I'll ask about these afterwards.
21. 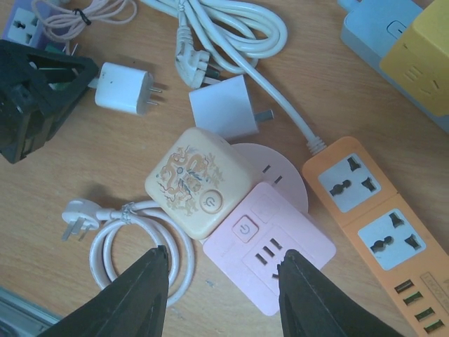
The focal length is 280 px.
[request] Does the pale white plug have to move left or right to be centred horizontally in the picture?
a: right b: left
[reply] a
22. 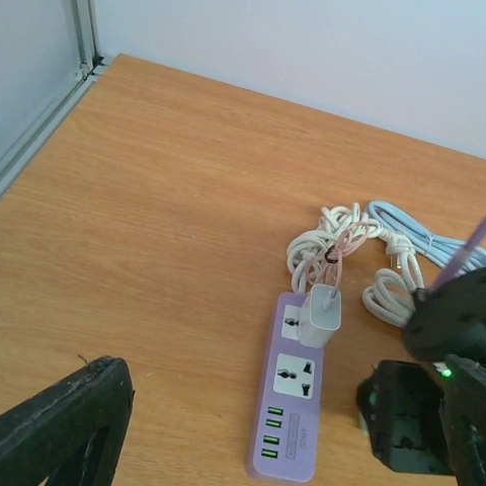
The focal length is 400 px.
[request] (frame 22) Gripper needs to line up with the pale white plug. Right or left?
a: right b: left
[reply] a
